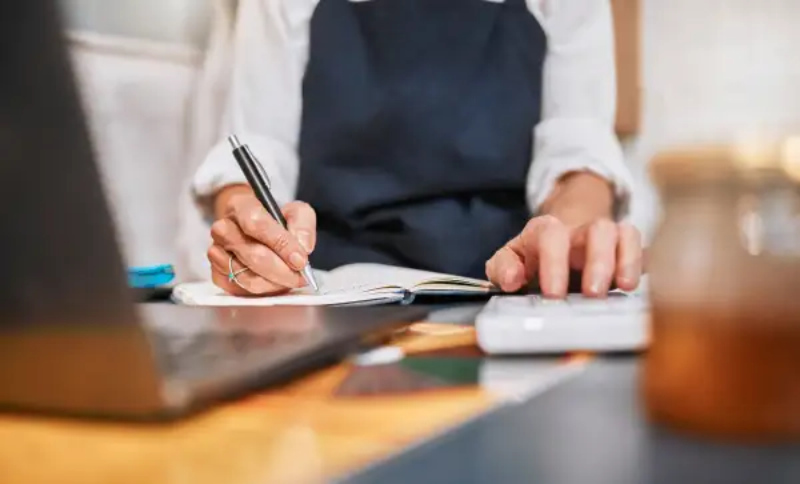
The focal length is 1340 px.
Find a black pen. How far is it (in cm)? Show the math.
Location: (264, 192)
Edge pixels: (232, 135), (318, 291)
Size in pixels = √((318 - 232)² + (291 - 135)²) = 178 px
True size ≈ 15.1 cm
Depth = focal length · true size / size in pixels = 1340 · 15.1 / 178 = 113.7 cm
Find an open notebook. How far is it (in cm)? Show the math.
Location: (346, 288)
Edge pixels: (172, 296), (490, 283)
Size in pixels = √((490 - 172)² + (296 - 283)²) = 318 px
True size ≈ 24.6 cm
Depth = focal length · true size / size in pixels = 1340 · 24.6 / 318 = 103.7 cm
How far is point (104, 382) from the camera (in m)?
0.669
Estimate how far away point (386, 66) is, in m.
1.440
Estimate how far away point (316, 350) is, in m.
0.761
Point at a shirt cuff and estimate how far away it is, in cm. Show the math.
Location: (578, 158)
Edge pixels: (535, 150), (631, 174)
Size in pixels = √((631 - 535)² + (174 - 150)²) = 99 px
True size ≈ 10.1 cm
Depth = focal length · true size / size in pixels = 1340 · 10.1 / 99 = 136.7 cm
